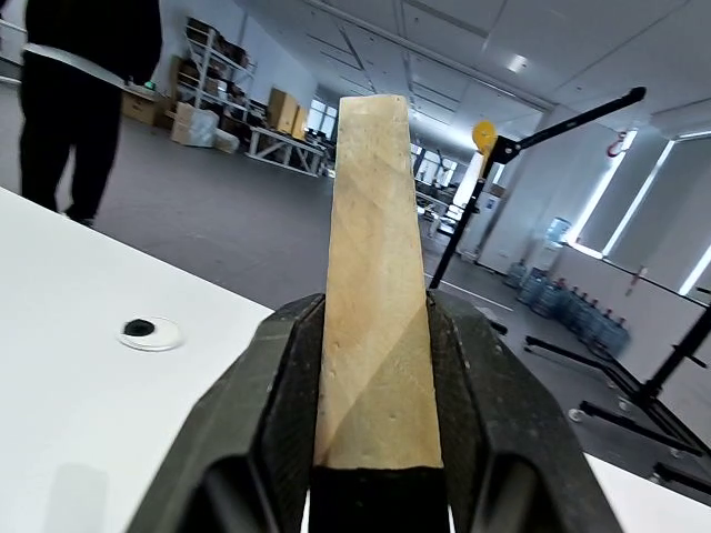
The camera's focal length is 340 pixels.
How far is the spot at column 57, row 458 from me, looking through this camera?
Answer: That's 8.5 inches.
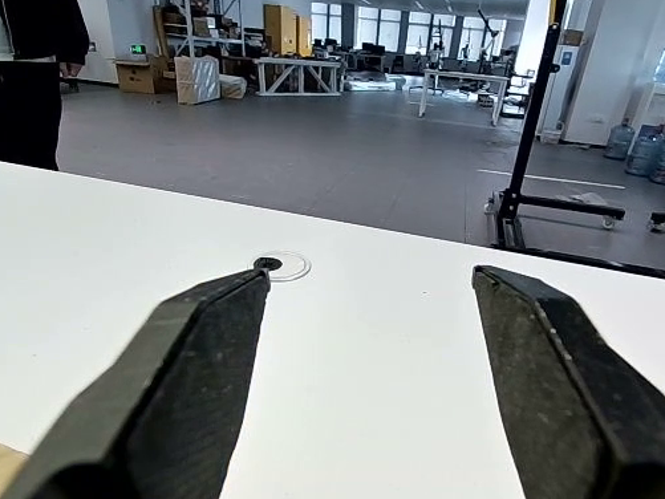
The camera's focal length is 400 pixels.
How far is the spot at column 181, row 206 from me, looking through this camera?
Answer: That's 21.0 inches.
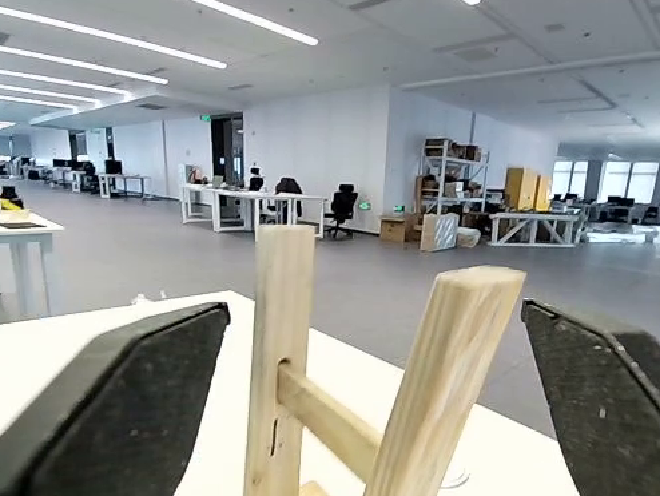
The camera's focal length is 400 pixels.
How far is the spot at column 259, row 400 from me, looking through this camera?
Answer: That's 9.6 inches.
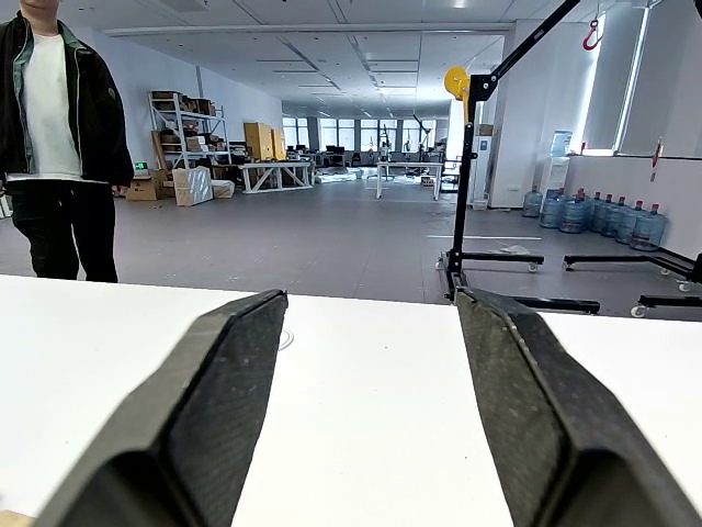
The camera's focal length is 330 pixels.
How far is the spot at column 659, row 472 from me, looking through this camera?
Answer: That's 1.8 inches.
